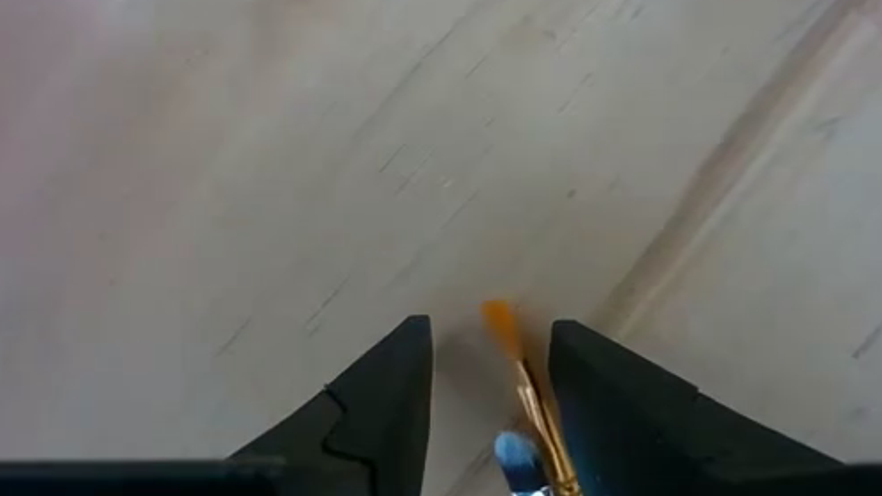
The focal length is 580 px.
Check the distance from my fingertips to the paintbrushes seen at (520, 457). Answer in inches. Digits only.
0.9

